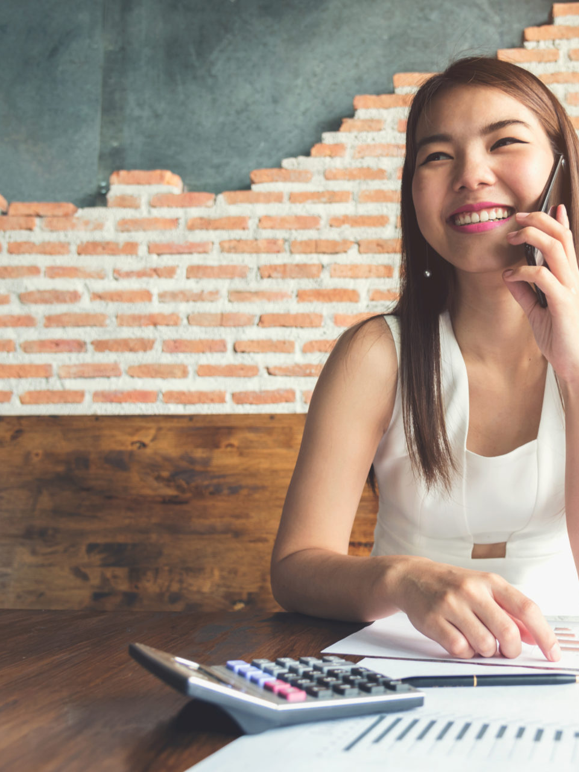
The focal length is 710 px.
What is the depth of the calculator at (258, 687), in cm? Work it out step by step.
Opposite edges: (155, 675), (424, 693)
Physical span ≈ 17.4 cm
Span in the image = √((424 - 155)² + (693 - 675)²) = 270 px
Depth = focal length × physical span / span in the image = 710 × 17.4 / 270 = 45.8 cm
